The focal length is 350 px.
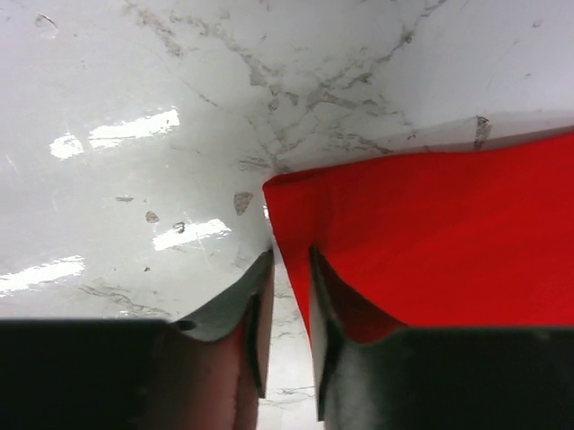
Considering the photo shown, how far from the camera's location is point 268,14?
0.095 metres

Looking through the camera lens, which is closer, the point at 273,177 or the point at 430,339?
the point at 430,339

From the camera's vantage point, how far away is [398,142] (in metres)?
0.126

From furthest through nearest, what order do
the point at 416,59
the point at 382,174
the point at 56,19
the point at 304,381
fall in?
the point at 304,381
the point at 382,174
the point at 416,59
the point at 56,19

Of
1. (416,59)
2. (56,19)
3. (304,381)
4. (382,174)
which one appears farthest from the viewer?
(304,381)

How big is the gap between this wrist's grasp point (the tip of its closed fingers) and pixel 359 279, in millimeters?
38

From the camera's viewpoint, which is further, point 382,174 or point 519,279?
point 519,279

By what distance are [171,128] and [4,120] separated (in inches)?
1.83

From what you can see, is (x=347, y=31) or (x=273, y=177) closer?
(x=347, y=31)

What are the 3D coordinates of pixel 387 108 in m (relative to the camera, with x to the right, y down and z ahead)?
(0.032, -0.036, 0.117)

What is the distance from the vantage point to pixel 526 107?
0.125 meters

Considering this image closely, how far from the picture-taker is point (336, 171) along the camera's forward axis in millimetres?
128

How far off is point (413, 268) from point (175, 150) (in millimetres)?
117

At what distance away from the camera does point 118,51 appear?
9.5 cm

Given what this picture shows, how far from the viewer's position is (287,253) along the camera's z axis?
0.485 feet

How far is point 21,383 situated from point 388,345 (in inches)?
1.32

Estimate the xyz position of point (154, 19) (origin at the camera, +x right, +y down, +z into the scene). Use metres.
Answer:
(-0.036, -0.052, 0.091)

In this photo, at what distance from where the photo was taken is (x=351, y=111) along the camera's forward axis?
11.6cm

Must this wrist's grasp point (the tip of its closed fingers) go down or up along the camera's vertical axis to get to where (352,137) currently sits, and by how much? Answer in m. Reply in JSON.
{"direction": "up", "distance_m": 0.046}

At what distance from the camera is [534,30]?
0.357 feet

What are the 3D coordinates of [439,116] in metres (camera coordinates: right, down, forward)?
(0.052, -0.035, 0.122)

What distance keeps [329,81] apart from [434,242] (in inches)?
3.46

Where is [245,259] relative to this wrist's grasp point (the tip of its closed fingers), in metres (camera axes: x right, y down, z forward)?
(-0.018, 0.000, 0.000)

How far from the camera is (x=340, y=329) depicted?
0.073m

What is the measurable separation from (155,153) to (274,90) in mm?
44

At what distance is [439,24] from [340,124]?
41 mm

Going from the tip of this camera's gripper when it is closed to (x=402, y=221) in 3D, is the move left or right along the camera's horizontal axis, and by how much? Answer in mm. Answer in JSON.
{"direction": "right", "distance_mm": 47}
